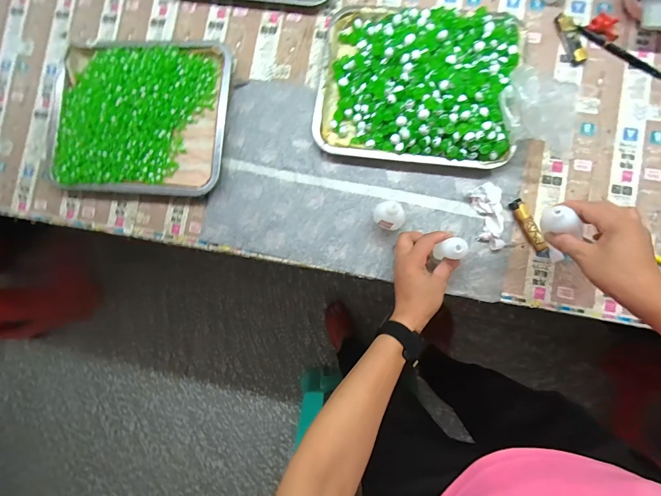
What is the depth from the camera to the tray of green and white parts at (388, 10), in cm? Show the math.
Edge pixels: (315, 144), (515, 144)
True size across the view: about 29.6 cm
Size in the image = 515 - 315 = 200 px
Focal length: about 330 px
Depth = focal length * true size / size in the image = 330 * 29.6 / 200 = 48.8 cm
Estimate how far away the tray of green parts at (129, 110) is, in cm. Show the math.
Edge pixels: (51, 119), (226, 119)
True size across the view: about 29.3 cm
Size in the image = 226 - 51 = 175 px
Depth = focal length * true size / size in the image = 330 * 29.3 / 175 = 55.3 cm
